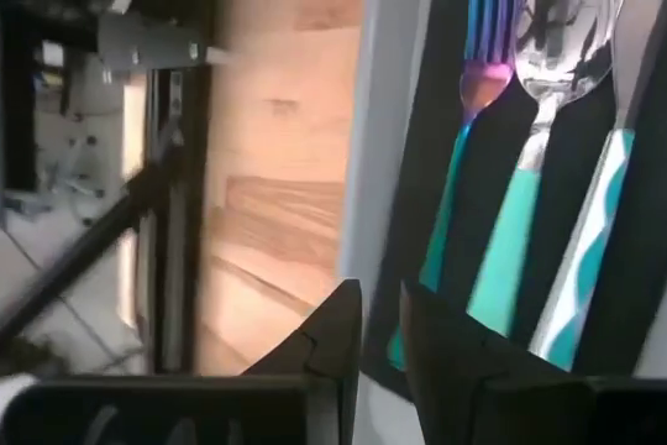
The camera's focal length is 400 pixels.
(1) Would moving the gripper 4 in in its pointing direction leave it still before the black napkin at (655, 161)? (yes/no)
Solution: no
(2) Distance of the spoon at (552, 50) from the gripper fingertips?
Solution: 5.0 in
(3) Estimate the left/right move needed to align the gripper with the black napkin at (655, 161).
Solution: right 4.1 in
(4) Gripper aimed at the fork at (473, 74), within 1.9 in? (yes/no)
Solution: no
(5) Left or right: which way must the jaws travel to line up with the knife at (588, 235)?
Solution: right
